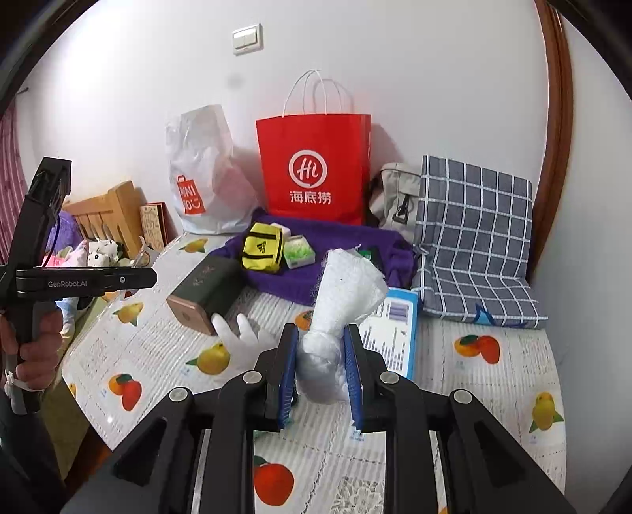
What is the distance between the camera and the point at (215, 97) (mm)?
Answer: 528 mm.
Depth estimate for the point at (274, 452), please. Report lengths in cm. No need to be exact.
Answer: Depth: 21 cm.
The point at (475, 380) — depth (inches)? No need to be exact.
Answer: Maybe 10 in.
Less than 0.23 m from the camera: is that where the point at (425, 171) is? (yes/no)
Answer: no
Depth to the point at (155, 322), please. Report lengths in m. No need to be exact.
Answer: Somewhere near 0.37 m.
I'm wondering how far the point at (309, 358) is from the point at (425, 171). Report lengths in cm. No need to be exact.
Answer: ~40 cm
